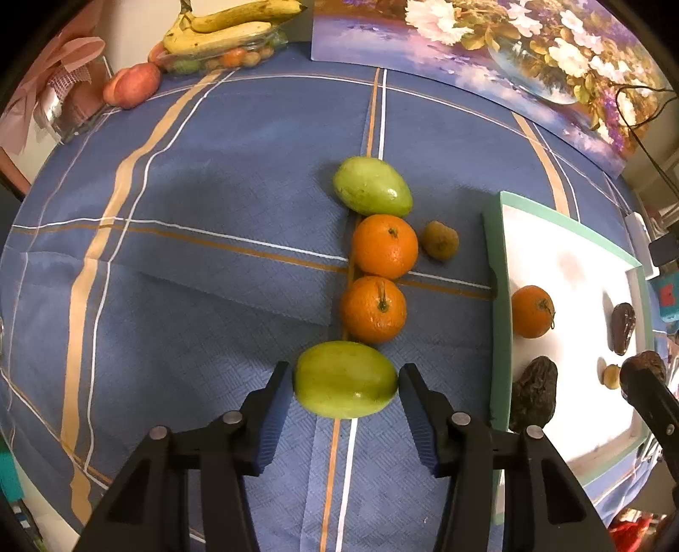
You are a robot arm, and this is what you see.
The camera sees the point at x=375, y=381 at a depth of 11 cm.
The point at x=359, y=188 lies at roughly 15 cm from the camera.
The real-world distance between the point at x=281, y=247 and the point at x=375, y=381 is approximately 10 cm.
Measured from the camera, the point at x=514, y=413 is 12 cm away.
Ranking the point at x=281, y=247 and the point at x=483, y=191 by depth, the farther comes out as the point at x=483, y=191.
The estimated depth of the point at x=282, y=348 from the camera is 14 cm.
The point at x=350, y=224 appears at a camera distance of 17 cm.
